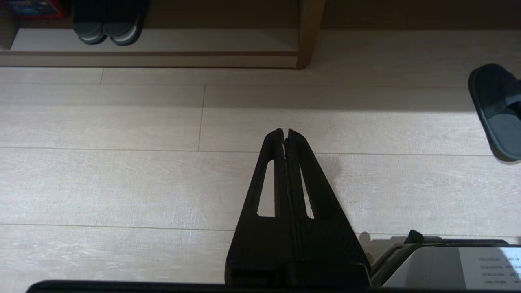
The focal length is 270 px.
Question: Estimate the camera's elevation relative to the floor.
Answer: about 0.662 m

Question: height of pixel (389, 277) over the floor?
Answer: about 0.242 m

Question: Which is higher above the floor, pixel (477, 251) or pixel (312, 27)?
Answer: pixel (477, 251)

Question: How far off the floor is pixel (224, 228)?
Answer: about 0.000 m

